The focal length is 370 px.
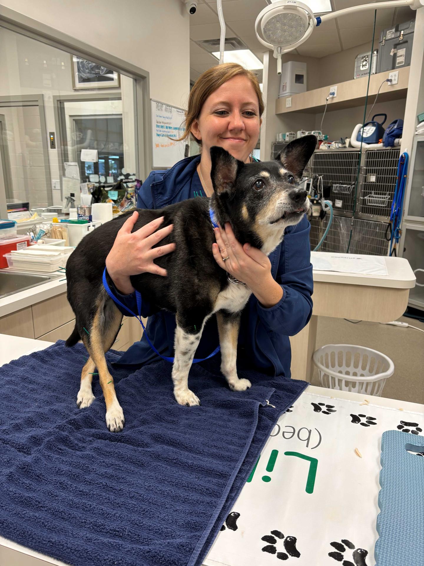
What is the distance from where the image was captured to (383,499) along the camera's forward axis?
76cm

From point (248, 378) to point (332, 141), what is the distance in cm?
592

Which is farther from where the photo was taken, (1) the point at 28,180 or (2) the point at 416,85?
(2) the point at 416,85

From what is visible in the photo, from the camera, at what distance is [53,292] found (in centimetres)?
211

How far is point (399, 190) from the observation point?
4.16 metres

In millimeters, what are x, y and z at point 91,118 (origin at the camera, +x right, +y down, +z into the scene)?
(-1189, -1623, 3703)

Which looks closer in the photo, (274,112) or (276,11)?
(276,11)

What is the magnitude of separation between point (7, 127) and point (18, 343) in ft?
6.34

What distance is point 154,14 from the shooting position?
4.16 meters

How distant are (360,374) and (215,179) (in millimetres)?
1984

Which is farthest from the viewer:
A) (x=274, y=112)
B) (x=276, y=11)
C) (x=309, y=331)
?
(x=274, y=112)

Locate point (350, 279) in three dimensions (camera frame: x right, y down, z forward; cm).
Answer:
(81, -2, 219)

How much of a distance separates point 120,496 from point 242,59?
26.8 feet

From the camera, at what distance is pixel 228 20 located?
209 inches

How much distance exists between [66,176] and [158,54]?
2049mm

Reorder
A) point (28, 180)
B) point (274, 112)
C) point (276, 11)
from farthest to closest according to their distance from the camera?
point (274, 112)
point (28, 180)
point (276, 11)

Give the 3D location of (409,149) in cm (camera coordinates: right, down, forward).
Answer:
(218, -147, 414)

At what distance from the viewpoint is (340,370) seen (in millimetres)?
2742

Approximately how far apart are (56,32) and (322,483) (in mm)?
3403

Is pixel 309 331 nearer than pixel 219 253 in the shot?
No

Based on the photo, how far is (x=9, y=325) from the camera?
6.08 ft

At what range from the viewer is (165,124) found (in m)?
4.72

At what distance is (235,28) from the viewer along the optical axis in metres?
5.61
